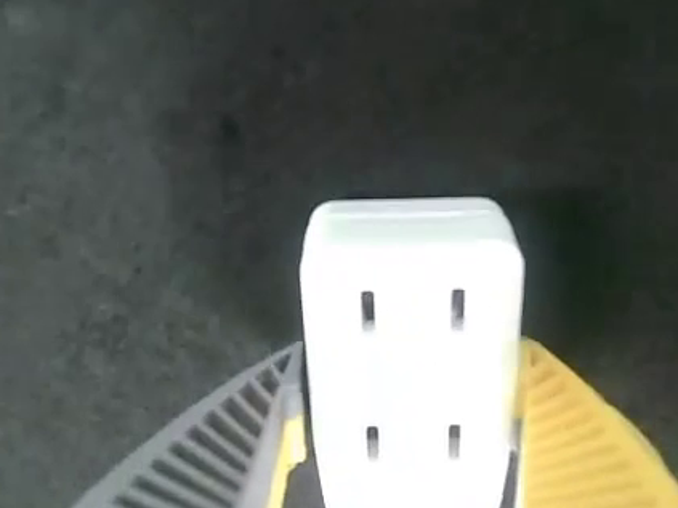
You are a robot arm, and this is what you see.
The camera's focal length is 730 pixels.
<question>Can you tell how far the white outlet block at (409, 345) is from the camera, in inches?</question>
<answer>Close to 4.0in.</answer>
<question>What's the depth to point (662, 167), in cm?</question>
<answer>About 11.0cm from the camera.</answer>
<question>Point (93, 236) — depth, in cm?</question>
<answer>I'd estimate 12.2cm.</answer>
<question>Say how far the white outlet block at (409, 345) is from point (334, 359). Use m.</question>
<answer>Roughly 0.011m.</answer>
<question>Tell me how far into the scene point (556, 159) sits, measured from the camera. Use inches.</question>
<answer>Point (556, 159) sits about 4.4in away.</answer>
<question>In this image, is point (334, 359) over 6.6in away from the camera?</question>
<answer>No</answer>
